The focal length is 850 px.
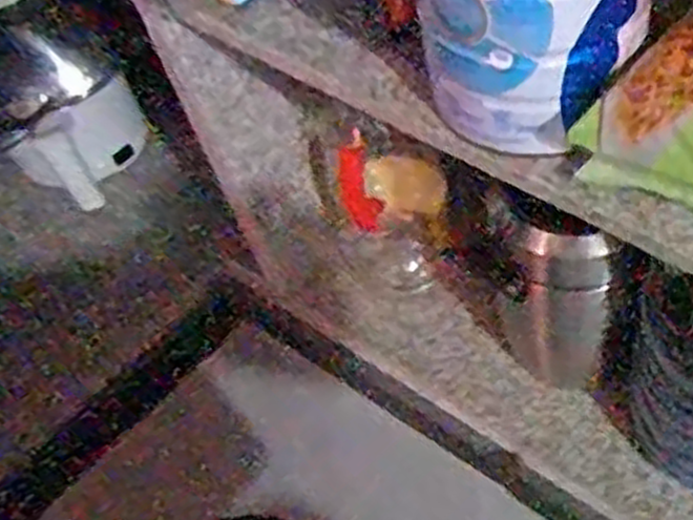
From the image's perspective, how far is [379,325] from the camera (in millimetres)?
856

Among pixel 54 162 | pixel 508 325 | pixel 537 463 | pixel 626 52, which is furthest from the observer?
pixel 54 162

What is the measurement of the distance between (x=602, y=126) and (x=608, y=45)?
45 millimetres

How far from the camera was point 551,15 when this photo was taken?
0.392 m

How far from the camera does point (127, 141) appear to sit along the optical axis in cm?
105.5

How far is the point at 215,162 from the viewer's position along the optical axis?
2.456 ft

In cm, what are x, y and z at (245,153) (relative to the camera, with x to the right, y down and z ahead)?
(-7.8, -9.0, 76.1)

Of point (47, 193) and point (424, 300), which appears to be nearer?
point (424, 300)

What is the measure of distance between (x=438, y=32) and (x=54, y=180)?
0.667m

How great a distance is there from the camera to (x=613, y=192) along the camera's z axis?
429 mm

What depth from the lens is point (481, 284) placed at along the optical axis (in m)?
0.813

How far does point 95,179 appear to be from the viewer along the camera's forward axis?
3.383 feet

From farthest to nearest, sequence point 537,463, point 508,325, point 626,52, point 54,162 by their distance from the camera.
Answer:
1. point 54,162
2. point 508,325
3. point 537,463
4. point 626,52

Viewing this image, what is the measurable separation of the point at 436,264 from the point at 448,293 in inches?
1.29

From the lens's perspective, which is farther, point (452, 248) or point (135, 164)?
point (135, 164)

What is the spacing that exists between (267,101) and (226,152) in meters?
0.054

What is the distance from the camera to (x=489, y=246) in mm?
804

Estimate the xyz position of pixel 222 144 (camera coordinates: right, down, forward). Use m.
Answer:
(-0.094, -0.095, 0.739)

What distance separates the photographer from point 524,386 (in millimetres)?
776

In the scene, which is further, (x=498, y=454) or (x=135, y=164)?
(x=135, y=164)

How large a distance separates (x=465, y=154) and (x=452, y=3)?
0.322 ft

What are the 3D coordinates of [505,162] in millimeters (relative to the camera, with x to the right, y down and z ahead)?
(90, -55, 468)

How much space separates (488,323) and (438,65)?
0.393m
